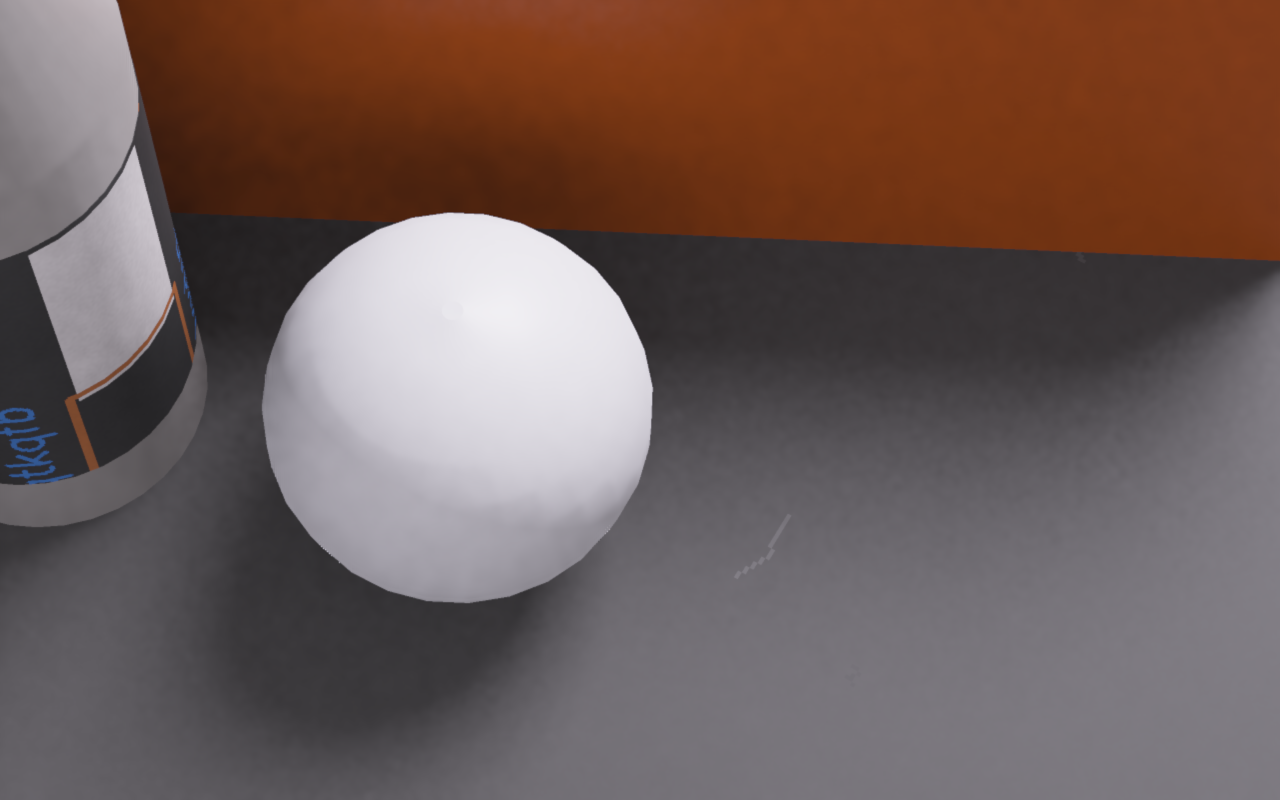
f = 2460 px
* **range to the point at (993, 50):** 36.1 cm.
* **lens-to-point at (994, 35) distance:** 35.8 cm.
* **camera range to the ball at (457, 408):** 33.2 cm.
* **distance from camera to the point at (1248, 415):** 39.7 cm.
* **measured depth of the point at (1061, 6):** 35.2 cm.
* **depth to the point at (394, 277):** 34.0 cm.
